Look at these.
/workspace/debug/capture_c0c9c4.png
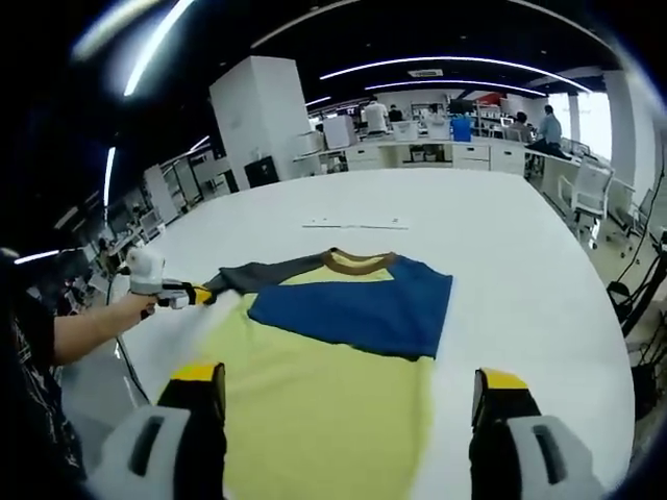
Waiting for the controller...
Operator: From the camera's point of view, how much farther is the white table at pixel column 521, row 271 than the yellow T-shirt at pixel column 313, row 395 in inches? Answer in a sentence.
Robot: How much farther the white table at pixel column 521, row 271 is than the yellow T-shirt at pixel column 313, row 395 from the camera: 2.9 in.
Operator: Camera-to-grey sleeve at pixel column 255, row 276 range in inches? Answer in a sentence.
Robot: From the lens, the grey sleeve at pixel column 255, row 276 is about 17.0 in away.
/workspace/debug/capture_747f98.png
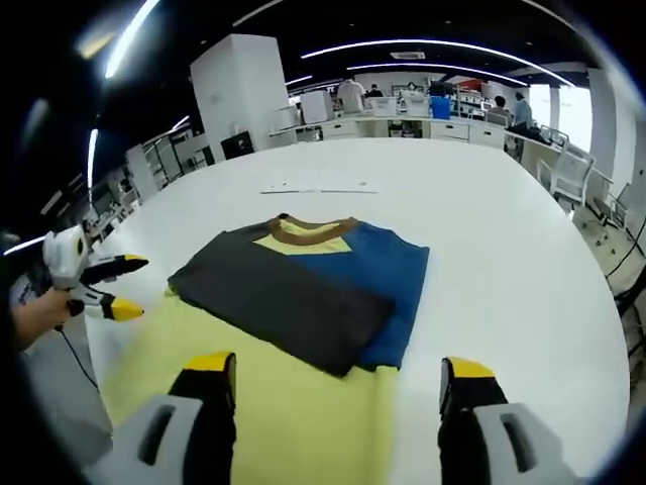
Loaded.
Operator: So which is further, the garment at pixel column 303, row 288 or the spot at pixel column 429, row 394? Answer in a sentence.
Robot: Between the garment at pixel column 303, row 288 and the spot at pixel column 429, row 394, the more distant from the lens is the garment at pixel column 303, row 288.
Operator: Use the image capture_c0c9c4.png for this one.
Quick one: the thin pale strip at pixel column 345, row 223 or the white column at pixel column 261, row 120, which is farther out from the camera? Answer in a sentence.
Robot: As for the white column at pixel column 261, row 120 and the thin pale strip at pixel column 345, row 223, the farther away is the white column.
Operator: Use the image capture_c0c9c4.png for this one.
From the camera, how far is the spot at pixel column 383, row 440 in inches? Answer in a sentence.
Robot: The camera sees the spot at pixel column 383, row 440 at a depth of 6.4 in.
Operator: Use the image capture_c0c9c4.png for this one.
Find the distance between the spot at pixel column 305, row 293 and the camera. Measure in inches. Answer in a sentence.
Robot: The spot at pixel column 305, row 293 is at a depth of 14.0 in.
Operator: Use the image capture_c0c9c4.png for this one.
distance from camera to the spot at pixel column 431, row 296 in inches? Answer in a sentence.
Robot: Relative to the camera, the spot at pixel column 431, row 296 sits at a depth of 11.7 in.
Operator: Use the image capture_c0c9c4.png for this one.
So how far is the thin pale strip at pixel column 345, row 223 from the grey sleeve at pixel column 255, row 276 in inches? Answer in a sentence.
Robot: distance from the thin pale strip at pixel column 345, row 223 to the grey sleeve at pixel column 255, row 276 is roughly 10.4 in
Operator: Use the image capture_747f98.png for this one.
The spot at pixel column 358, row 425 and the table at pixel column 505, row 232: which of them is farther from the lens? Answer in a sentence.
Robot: Out of the spot at pixel column 358, row 425 and the table at pixel column 505, row 232, the one further from the camera is the table at pixel column 505, row 232.
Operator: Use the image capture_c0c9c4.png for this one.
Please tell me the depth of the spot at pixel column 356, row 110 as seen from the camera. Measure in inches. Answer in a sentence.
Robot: The spot at pixel column 356, row 110 lies at roughly 167.8 in from the camera.
